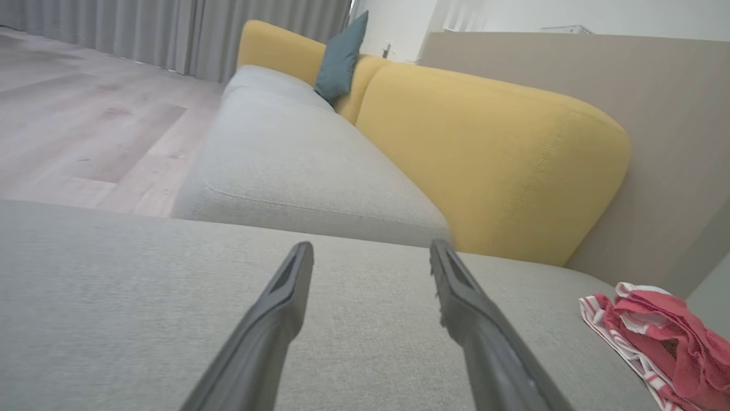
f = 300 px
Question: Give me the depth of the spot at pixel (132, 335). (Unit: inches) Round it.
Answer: 7 inches

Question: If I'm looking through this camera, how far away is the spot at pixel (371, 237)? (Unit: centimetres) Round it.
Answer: 58 centimetres

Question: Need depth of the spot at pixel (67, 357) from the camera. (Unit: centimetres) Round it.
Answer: 16 centimetres

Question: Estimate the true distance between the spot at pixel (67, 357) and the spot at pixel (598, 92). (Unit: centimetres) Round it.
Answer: 110 centimetres

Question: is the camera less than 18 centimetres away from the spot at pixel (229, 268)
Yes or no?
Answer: no

